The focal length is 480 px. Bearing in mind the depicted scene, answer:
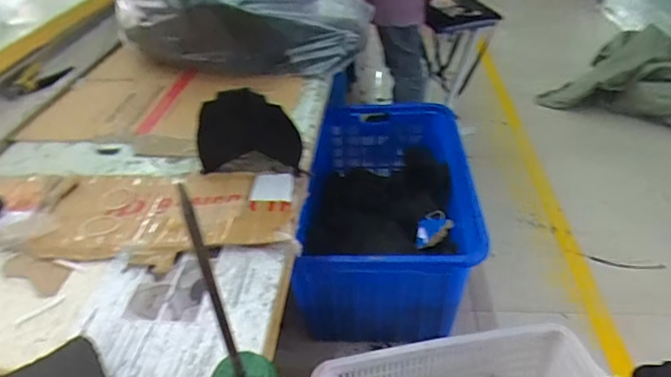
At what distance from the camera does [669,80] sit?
215.3 centimetres

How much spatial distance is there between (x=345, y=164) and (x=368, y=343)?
70.0cm

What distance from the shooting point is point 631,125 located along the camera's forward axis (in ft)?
6.921

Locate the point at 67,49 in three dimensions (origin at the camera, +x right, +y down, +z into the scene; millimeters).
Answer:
(-713, -370, 1279)

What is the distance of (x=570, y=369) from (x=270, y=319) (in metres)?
0.832

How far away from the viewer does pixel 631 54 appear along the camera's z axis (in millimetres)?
2172

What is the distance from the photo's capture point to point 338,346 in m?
1.365

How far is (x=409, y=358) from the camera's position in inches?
41.33

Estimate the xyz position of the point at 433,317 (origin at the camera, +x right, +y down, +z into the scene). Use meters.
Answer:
(0.256, 0.337, 1.255)

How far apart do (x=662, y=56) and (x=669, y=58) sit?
0.033m

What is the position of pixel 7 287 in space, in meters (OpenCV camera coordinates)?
(-0.388, 0.117, 0.571)

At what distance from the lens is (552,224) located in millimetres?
1684

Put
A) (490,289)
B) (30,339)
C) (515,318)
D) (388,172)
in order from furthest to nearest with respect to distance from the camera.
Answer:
(388,172) → (490,289) → (515,318) → (30,339)

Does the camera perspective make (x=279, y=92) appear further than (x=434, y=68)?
No

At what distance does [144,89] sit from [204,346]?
68.6 centimetres

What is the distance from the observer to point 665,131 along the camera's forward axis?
205.6 cm

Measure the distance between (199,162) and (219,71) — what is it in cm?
31.6

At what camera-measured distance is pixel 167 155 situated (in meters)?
0.787

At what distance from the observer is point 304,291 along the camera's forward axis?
120.7 centimetres

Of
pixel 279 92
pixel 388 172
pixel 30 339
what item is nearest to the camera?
pixel 30 339

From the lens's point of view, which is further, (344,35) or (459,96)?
(459,96)

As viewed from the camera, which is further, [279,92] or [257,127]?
[279,92]

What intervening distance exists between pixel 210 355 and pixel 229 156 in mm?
338
